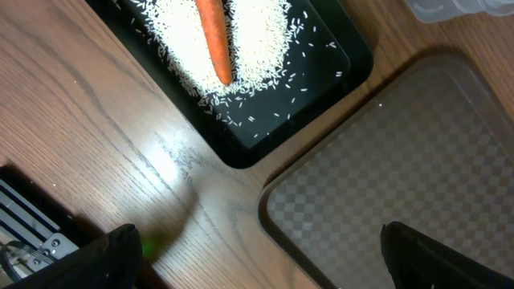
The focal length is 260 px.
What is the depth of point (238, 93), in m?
0.301
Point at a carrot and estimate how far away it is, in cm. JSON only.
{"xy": [217, 16], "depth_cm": 26.2}
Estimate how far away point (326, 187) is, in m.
0.327
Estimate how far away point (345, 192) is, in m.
0.328
